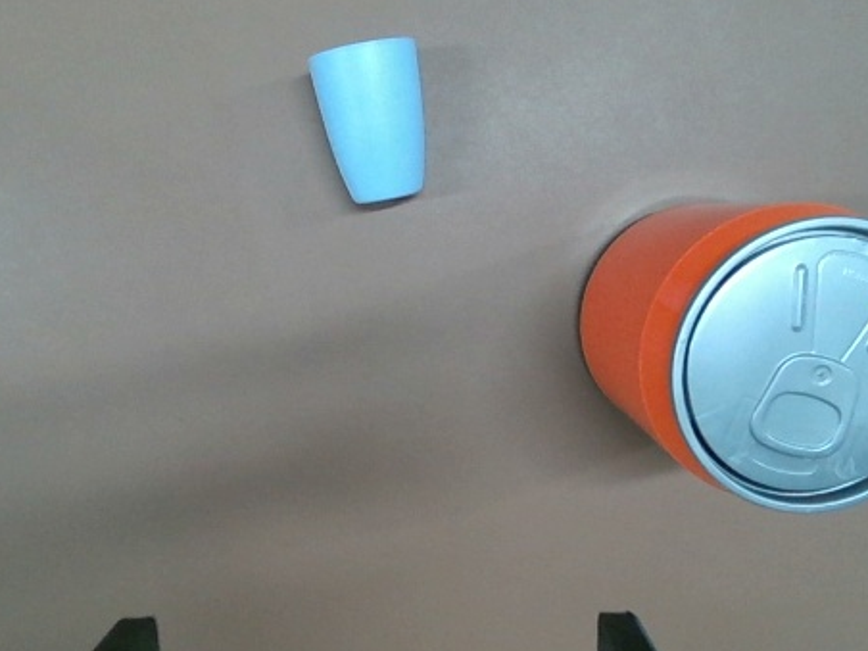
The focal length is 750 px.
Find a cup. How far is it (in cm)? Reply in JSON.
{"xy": [367, 83], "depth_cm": 51.0}
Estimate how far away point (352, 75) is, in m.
0.51
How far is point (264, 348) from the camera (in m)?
0.61
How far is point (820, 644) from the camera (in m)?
0.65
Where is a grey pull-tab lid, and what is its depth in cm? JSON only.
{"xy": [822, 361], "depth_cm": 40.4}
